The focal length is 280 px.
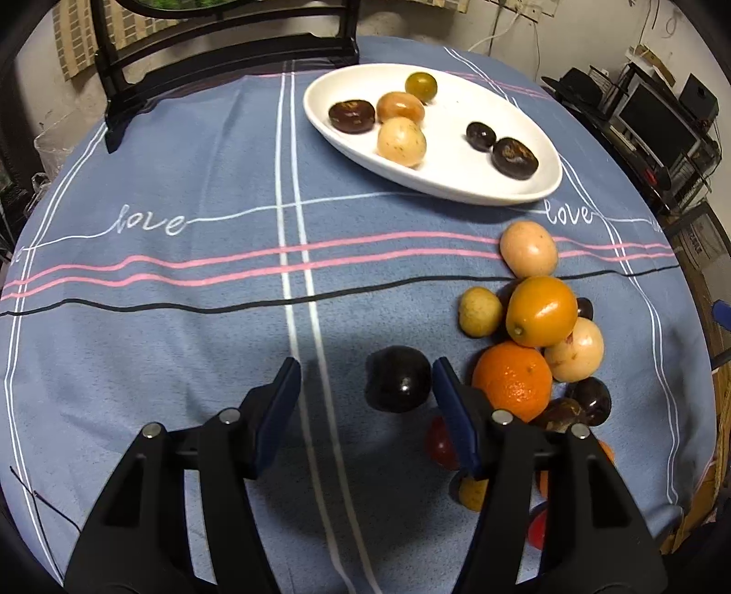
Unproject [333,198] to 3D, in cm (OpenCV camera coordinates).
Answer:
(-2.2, -6.5, 18.9)

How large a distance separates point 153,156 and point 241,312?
0.695 ft

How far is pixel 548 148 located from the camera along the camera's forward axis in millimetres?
221

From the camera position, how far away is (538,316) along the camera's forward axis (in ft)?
0.364

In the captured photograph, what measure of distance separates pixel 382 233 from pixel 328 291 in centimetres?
5.4

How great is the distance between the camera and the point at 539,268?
0.526ft

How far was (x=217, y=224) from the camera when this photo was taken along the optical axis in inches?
6.72

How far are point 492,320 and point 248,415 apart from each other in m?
0.125

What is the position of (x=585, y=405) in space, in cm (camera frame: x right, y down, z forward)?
(13.1, 6.9, 11.8)

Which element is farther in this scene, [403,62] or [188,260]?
[403,62]

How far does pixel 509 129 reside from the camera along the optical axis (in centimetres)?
25.6

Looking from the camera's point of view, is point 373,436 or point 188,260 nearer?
point 373,436

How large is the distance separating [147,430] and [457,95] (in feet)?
1.340

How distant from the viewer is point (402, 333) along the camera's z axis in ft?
0.498

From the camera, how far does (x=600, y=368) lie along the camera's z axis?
0.487 ft

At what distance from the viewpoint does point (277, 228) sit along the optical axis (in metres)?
0.173

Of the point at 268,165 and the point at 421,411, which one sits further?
the point at 268,165
